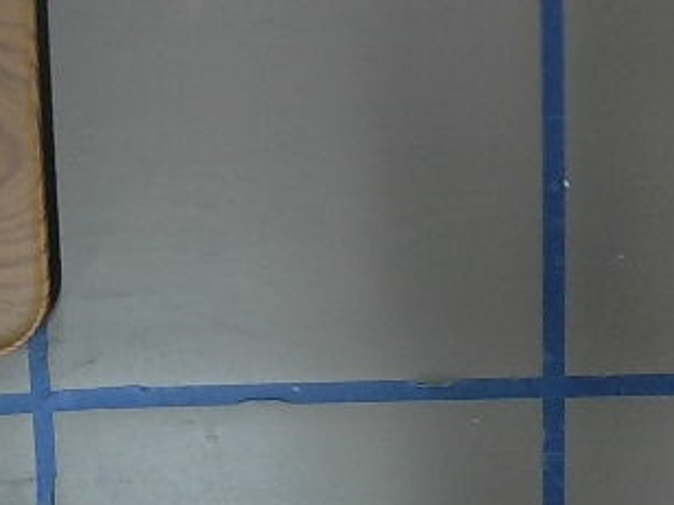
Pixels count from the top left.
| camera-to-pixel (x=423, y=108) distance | 479 millimetres |
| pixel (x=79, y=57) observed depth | 476 millimetres |
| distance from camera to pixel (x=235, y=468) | 474 millimetres |
